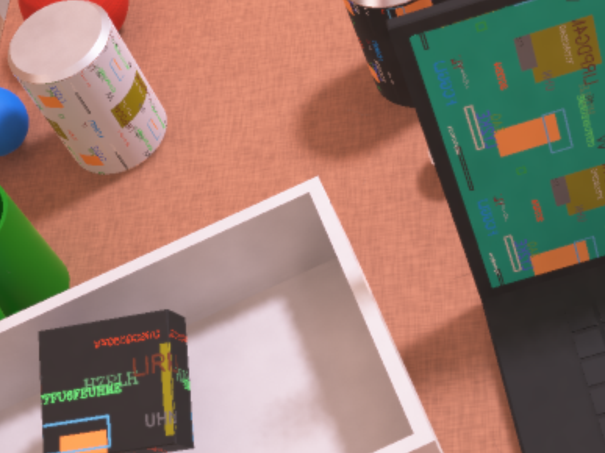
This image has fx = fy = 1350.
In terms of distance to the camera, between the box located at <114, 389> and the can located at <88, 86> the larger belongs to the can.
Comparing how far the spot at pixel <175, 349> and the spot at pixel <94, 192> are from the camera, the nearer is the spot at pixel <175, 349>.
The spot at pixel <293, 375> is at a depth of 83.9 centimetres.
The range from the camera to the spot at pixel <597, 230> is 78.4 centimetres.
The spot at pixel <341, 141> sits 93.9 centimetres from the camera.
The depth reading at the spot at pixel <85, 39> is 90.8 centimetres.
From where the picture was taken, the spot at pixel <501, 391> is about 79.3 centimetres away.
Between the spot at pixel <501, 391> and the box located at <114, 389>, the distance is 22.5 centimetres.
